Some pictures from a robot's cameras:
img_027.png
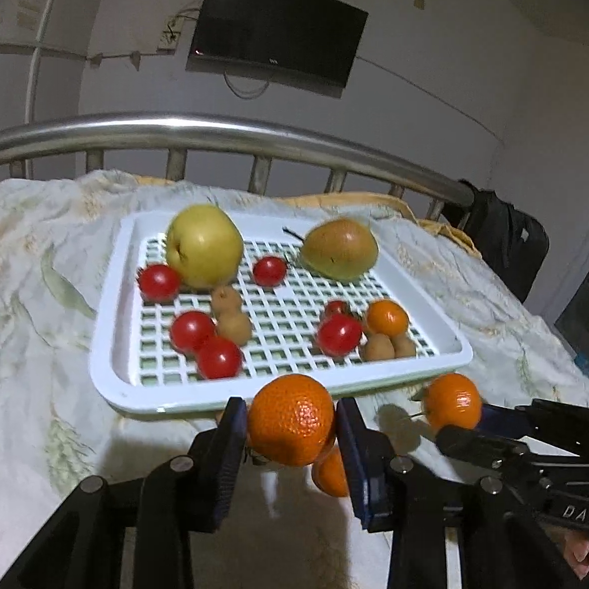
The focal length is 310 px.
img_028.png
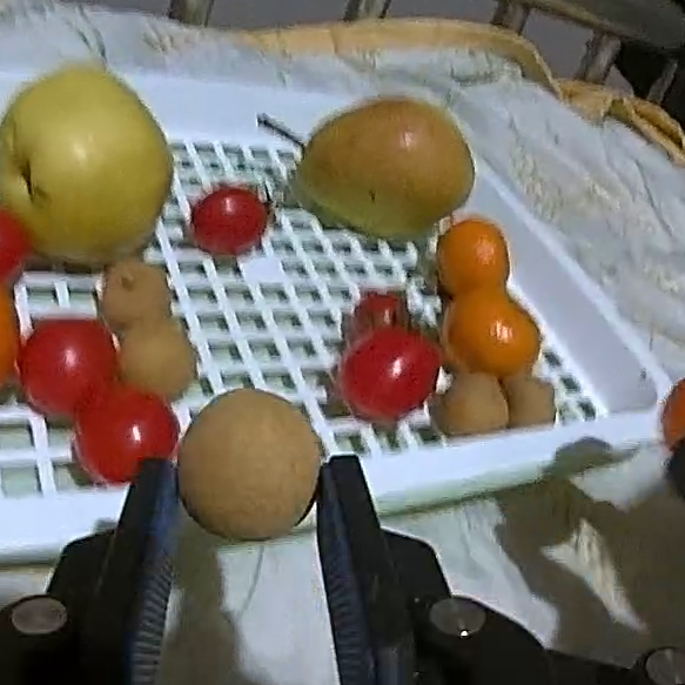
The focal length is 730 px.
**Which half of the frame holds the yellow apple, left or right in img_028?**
Left

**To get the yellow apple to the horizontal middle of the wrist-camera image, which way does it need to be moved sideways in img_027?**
Right

